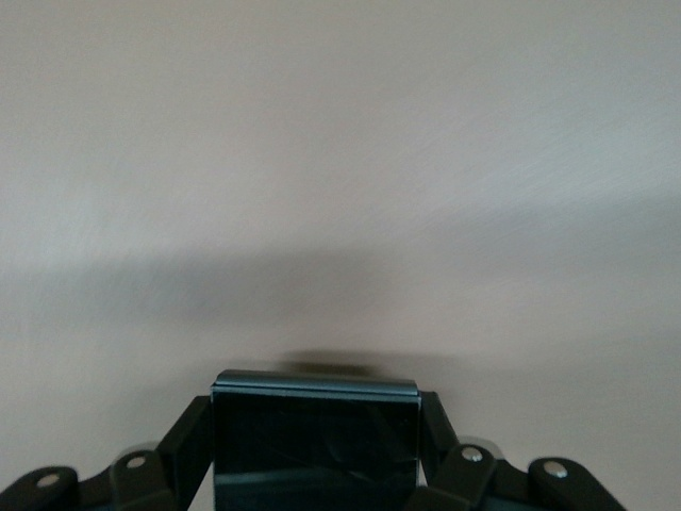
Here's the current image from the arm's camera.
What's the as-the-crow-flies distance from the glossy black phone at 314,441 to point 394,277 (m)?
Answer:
about 0.07 m
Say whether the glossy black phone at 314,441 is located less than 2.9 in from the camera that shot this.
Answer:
no
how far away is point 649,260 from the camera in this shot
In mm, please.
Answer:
about 165 mm
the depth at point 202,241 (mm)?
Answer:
about 178 mm
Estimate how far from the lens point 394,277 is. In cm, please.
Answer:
about 17 cm
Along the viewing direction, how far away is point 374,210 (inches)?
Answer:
about 7 in
